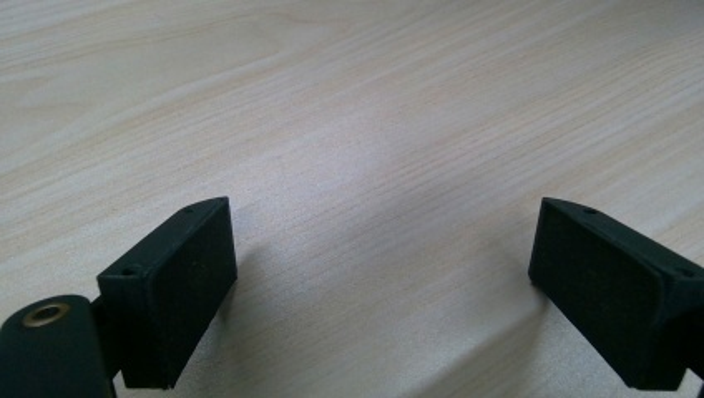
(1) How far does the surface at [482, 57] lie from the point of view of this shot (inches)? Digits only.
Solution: 7.3
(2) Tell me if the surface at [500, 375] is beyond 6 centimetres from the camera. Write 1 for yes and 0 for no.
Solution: 1
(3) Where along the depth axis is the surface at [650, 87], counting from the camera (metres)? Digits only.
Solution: 0.177
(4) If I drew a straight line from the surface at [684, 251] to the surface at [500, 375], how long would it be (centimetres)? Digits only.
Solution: 9.1
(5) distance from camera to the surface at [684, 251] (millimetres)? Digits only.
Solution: 138
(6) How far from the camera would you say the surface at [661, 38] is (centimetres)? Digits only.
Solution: 19.4
